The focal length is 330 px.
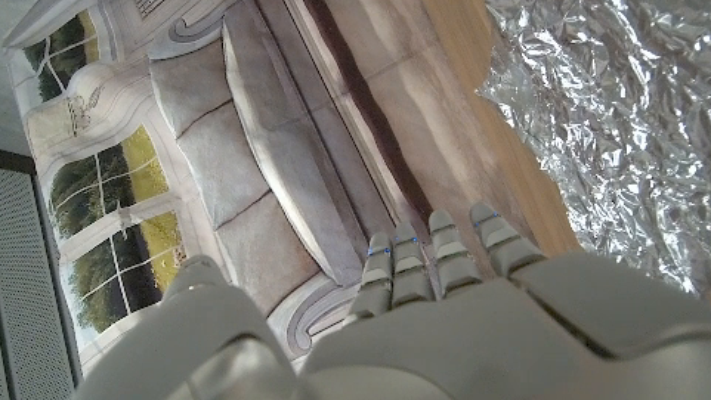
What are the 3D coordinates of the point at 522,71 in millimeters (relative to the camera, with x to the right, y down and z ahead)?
(168, -118, 344)

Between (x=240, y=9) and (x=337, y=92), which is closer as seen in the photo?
(x=337, y=92)

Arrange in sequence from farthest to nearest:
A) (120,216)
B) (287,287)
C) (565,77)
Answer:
(120,216)
(287,287)
(565,77)

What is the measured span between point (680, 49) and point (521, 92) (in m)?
0.171

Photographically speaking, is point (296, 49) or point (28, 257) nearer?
point (296, 49)

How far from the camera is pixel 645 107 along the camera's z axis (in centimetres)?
23.3

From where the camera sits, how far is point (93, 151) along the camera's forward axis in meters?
0.703

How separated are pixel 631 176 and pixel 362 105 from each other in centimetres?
42.6

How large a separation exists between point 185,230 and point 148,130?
22.5 cm

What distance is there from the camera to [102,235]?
625mm

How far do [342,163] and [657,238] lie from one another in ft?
1.390

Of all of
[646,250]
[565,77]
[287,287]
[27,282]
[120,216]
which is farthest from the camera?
[27,282]

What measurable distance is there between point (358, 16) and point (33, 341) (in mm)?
1435

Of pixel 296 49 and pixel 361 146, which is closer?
pixel 361 146

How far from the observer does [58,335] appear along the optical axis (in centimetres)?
116.6

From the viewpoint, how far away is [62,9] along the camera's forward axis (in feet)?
2.665

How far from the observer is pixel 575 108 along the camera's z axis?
0.298 meters

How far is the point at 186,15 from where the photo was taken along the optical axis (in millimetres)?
727

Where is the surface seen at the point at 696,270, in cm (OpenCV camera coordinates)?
(21.5, 4.2, 21.2)

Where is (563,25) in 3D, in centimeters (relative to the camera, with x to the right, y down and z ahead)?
(16.6, -12.7, 27.6)

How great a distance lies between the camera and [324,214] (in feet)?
1.818

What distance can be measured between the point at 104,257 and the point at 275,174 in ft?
1.212

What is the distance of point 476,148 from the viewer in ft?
1.847
